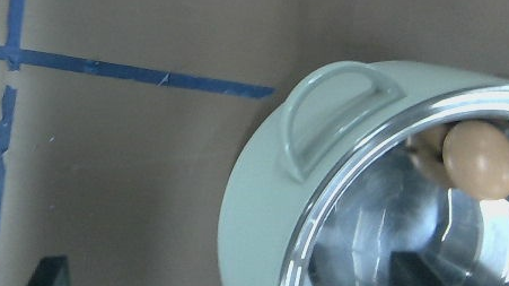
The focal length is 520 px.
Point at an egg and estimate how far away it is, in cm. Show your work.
Pixel: (481, 161)
Edge pixels: (456, 185), (505, 137)
Size in pixels = sqrt((505 - 456)^2 + (185 - 137)^2) = 69 px
Actual size: about 4.2 cm
Distance = focal length * actual size / size in pixels = 520 * 4.2 / 69 = 31.7 cm
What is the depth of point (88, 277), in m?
0.38
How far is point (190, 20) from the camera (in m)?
0.37
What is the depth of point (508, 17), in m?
0.41
